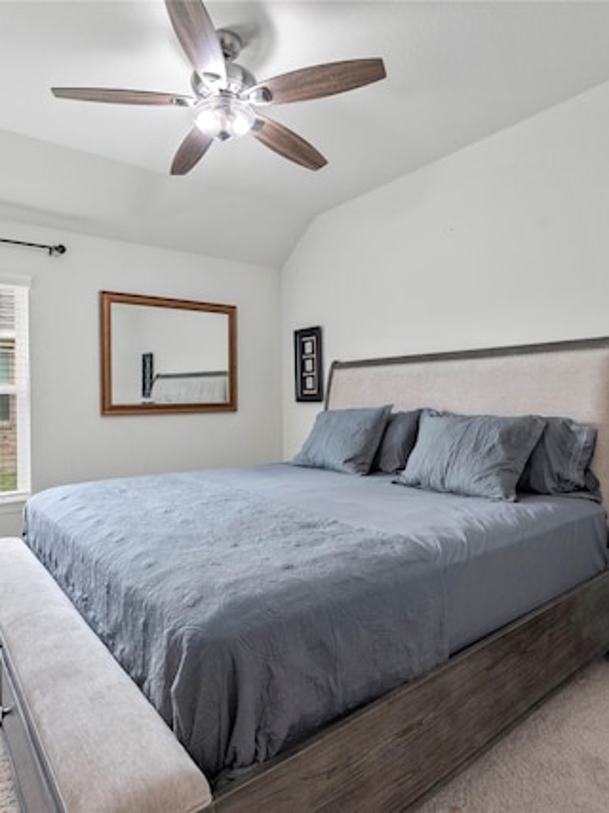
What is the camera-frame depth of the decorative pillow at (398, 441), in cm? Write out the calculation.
Edges: (407, 410), (388, 474)
Physical size across the view ≈ 40.9 cm
Size in pixels = √((407 − 388)² + (474 − 410)²) = 67 px
Focal length ≈ 500 px
Distance from the camera = focal length × physical size / size in pixels = 500 × 40.9 / 67 = 305.2 cm
